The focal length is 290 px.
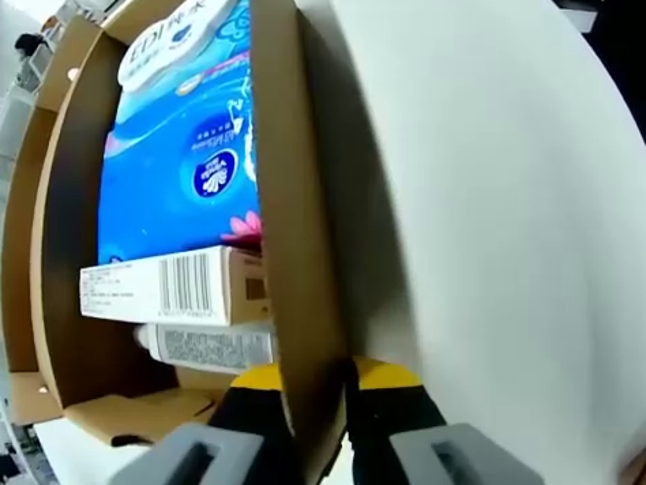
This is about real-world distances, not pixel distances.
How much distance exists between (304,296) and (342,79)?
0.146 m

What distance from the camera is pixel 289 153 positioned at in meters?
0.100

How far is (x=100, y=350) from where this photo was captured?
0.136 m

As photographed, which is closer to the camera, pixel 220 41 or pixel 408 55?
pixel 220 41

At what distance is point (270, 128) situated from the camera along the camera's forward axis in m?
0.085

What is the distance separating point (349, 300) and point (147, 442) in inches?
4.87

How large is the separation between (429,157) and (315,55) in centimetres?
11.3

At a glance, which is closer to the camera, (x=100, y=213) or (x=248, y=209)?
(x=248, y=209)

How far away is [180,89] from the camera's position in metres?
0.126

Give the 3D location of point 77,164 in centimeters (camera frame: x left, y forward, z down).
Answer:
(16.5, 13.5, -5.1)

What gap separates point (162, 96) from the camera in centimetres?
13.3

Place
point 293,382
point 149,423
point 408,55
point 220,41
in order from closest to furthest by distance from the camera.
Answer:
point 293,382 < point 149,423 < point 220,41 < point 408,55

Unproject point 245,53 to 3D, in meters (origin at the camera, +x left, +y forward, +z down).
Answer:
(0.038, 0.117, -0.094)

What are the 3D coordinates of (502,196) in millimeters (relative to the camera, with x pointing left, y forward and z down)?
(-97, 132, -24)

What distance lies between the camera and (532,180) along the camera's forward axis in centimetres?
12.7

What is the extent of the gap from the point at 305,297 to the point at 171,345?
0.102 metres

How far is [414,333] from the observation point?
13.7 cm

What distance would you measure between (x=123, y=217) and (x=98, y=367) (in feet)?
0.333

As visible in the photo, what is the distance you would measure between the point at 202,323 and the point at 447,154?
0.475 ft

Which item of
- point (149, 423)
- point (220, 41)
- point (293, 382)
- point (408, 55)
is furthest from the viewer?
point (408, 55)

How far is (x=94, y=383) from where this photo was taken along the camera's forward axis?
0.123m

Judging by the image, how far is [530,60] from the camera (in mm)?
131
